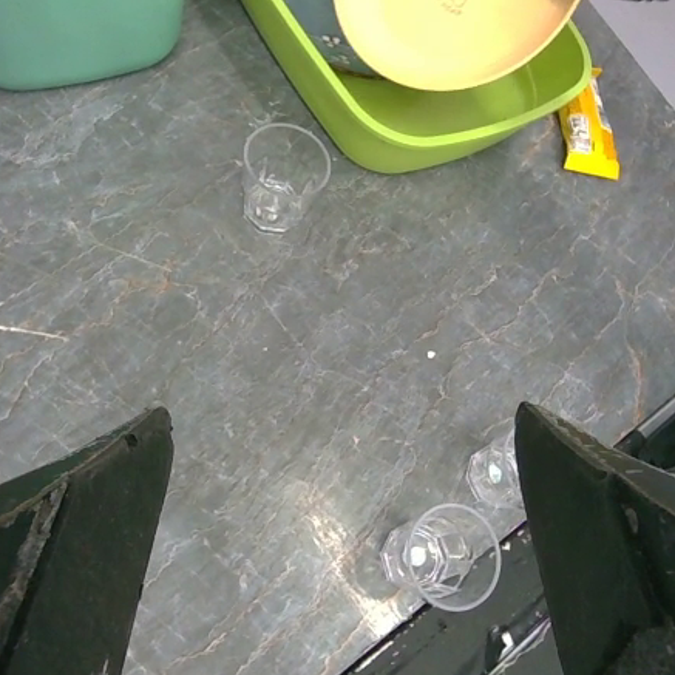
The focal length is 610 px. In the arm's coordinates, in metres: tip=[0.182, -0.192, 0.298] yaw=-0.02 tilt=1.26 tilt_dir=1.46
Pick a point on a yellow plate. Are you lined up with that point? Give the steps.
Yellow plate: at (431, 30)
Spot straight below the gripper: (226, 527)
Offset right in the image: about 0.127 m
Offset up in the image: about 0.381 m
Image right, in the arm's axes = (cos(yaw), sin(yaw)) = (cos(-0.02), sin(-0.02)) = (1.000, -0.020)
Image up, in the arm's axes = (-sin(yaw), cos(yaw)) = (0.020, 1.000)
Move = offset right * image right + offset up * image up = 0.127 * (1.000, -0.020) + 0.381 * (0.020, 1.000) = (0.135, 0.378) m
Goal = tip + move = (0.182, -0.192) + (0.135, 0.378) = (0.317, 0.186) m
Distance to move = sqrt(0.135^2 + 0.378^2) = 0.401 m
Lined up (within 0.02 m)? 0.401 >= 0.02, so no
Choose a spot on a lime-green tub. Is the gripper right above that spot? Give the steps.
Lime-green tub: at (357, 110)
Spot straight below the gripper: (226, 527)
Offset right in the image: about 0.070 m
Offset up in the image: about 0.299 m
Image right, in the arm's axes = (cos(yaw), sin(yaw)) = (cos(-0.02), sin(-0.02)) = (1.000, -0.020)
Image up, in the arm's axes = (-sin(yaw), cos(yaw)) = (0.020, 1.000)
Move = offset right * image right + offset up * image up = 0.070 * (1.000, -0.020) + 0.299 * (0.020, 1.000) = (0.076, 0.298) m
Goal = tip + move = (0.182, -0.192) + (0.076, 0.298) = (0.258, 0.106) m
Distance to move = sqrt(0.076^2 + 0.298^2) = 0.308 m
Lined up (within 0.02 m)? 0.308 >= 0.02, so no
